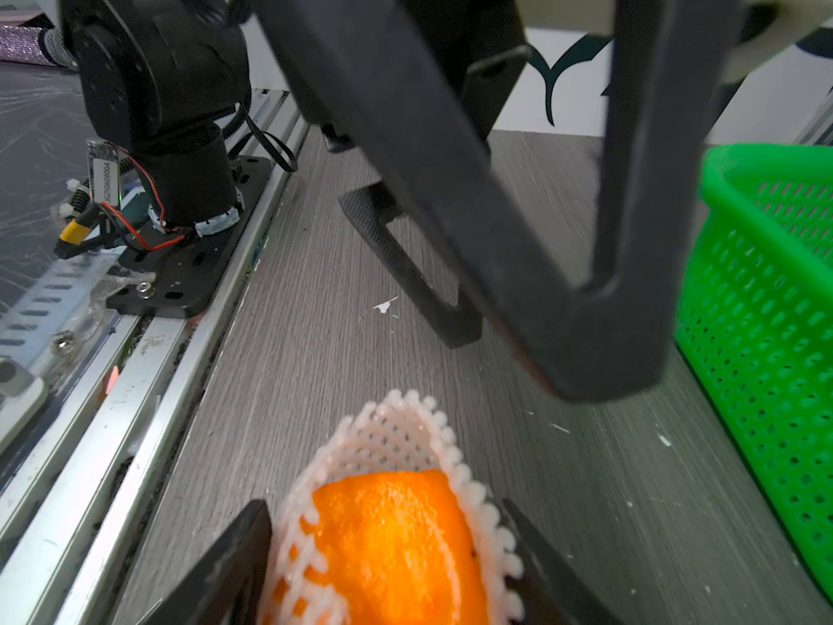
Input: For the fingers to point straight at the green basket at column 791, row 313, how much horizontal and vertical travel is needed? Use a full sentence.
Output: The sideways and vertical offset from the gripper's axis to the green basket at column 791, row 313 is 177 mm right and 20 mm up.
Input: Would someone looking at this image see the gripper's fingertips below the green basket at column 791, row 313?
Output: Yes.
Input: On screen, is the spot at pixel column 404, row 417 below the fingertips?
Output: No.
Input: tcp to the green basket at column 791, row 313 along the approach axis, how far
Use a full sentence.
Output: To be level with the green basket at column 791, row 313, the gripper must still advance 77 mm.
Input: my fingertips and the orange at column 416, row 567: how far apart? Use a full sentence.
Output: The gap between the jaw tips and the orange at column 416, row 567 is about 18 mm.
